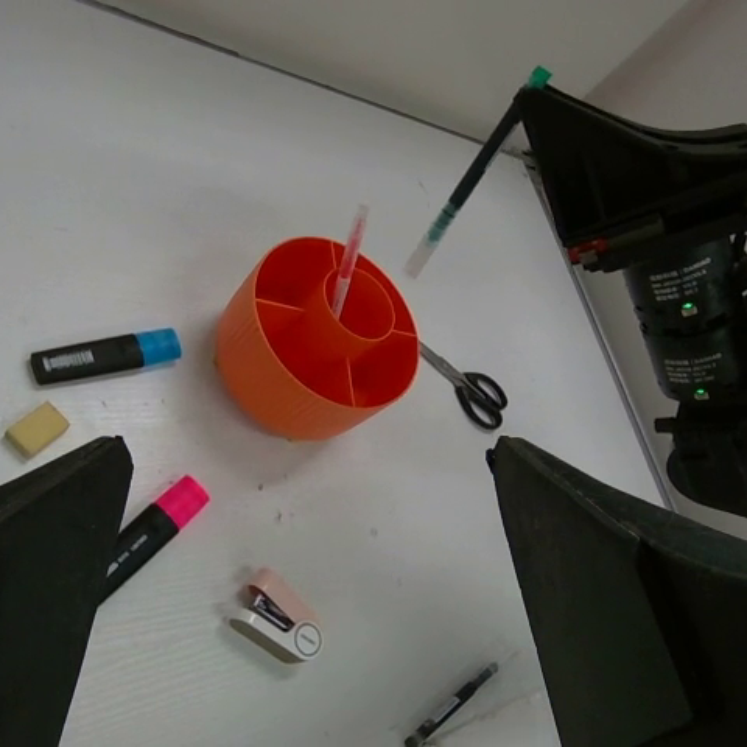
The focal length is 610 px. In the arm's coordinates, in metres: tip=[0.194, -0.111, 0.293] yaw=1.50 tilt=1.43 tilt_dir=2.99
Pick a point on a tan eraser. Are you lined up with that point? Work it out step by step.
Tan eraser: pixel (44, 424)
Going straight down, the gripper lands at: (75, 614)
Error right in the picture: about -0.044 m
Error up in the picture: about 0.112 m
Picture right, in the arm's axes = (cos(yaw), sin(yaw)) = (cos(1.50), sin(1.50)) = (0.071, 0.997)
Picture up, in the arm's axes = (-sin(yaw), cos(yaw)) = (-0.997, 0.071)
Move = error right * picture right + error up * picture up = -0.044 * (0.071, 0.997) + 0.112 * (-0.997, 0.071) = (-0.115, -0.036) m
Goal = tip + move = (0.194, -0.111) + (-0.115, -0.036) = (0.079, -0.147) m
Length of the move = sqrt((-0.115)^2 + (-0.036)^2) = 0.121 m
Lined up (within 0.02 m)? 0.121 >= 0.02, so no
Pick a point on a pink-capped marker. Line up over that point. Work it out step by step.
Pink-capped marker: pixel (171, 512)
Going straight down, the gripper lands at: (75, 614)
Error right in the picture: about 0.045 m
Error up in the picture: about 0.067 m
Picture right, in the arm's axes = (cos(yaw), sin(yaw)) = (cos(1.50), sin(1.50)) = (0.071, 0.997)
Picture up, in the arm's axes = (-sin(yaw), cos(yaw)) = (-0.997, 0.071)
Move = error right * picture right + error up * picture up = 0.045 * (0.071, 0.997) + 0.067 * (-0.997, 0.071) = (-0.064, 0.050) m
Goal = tip + move = (0.194, -0.111) + (-0.064, 0.050) = (0.130, -0.061) m
Length of the move = sqrt((-0.064)^2 + 0.050^2) = 0.081 m
Lined up before moving (within 0.02 m)? 0.081 >= 0.02, so no
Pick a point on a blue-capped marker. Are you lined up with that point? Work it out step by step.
Blue-capped marker: pixel (159, 346)
Going straight down, the gripper lands at: (75, 614)
Error right in the picture: about 0.019 m
Error up in the picture: about 0.189 m
Picture right, in the arm's axes = (cos(yaw), sin(yaw)) = (cos(1.50), sin(1.50)) = (0.071, 0.997)
Picture up, in the arm's axes = (-sin(yaw), cos(yaw)) = (-0.997, 0.071)
Move = error right * picture right + error up * picture up = 0.019 * (0.071, 0.997) + 0.189 * (-0.997, 0.071) = (-0.187, 0.032) m
Goal = tip + move = (0.194, -0.111) + (-0.187, 0.032) = (0.007, -0.079) m
Length of the move = sqrt((-0.187)^2 + 0.032^2) = 0.190 m
Lined up (within 0.02 m)? 0.190 >= 0.02, so no
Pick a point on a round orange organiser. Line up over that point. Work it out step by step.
Round orange organiser: pixel (341, 364)
Going straight down, the gripper lands at: (75, 614)
Error right in the picture: about 0.133 m
Error up in the picture: about 0.171 m
Picture right, in the arm's axes = (cos(yaw), sin(yaw)) = (cos(1.50), sin(1.50)) = (0.071, 0.997)
Picture up, in the arm's axes = (-sin(yaw), cos(yaw)) = (-0.997, 0.071)
Move = error right * picture right + error up * picture up = 0.133 * (0.071, 0.997) + 0.171 * (-0.997, 0.071) = (-0.161, 0.145) m
Goal = tip + move = (0.194, -0.111) + (-0.161, 0.145) = (0.033, 0.034) m
Length of the move = sqrt((-0.161)^2 + 0.145^2) = 0.217 m
Lined up before moving (within 0.02 m)? 0.217 >= 0.02, so no
